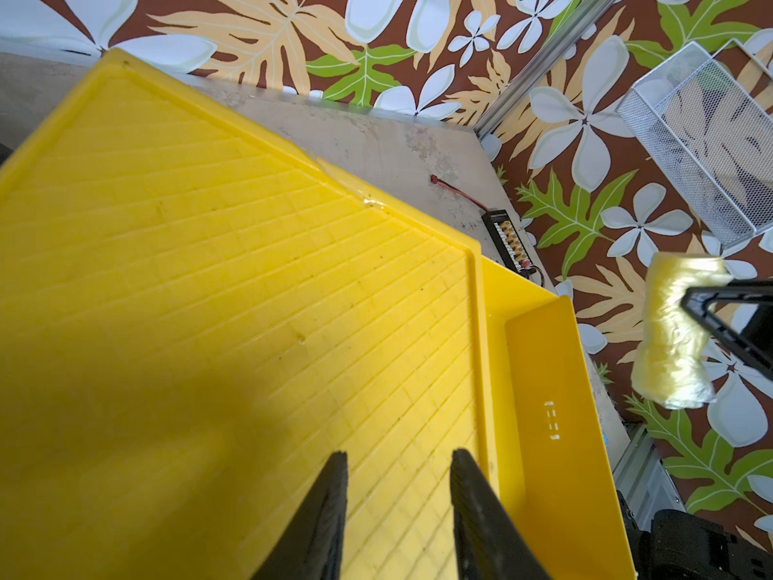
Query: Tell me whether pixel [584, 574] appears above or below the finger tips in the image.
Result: Below.
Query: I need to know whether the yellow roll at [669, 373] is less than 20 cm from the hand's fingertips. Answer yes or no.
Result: No.
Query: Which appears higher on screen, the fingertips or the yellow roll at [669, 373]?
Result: The yellow roll at [669, 373].
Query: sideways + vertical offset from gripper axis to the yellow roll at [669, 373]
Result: Right: 19.8 cm, down: 7.6 cm.
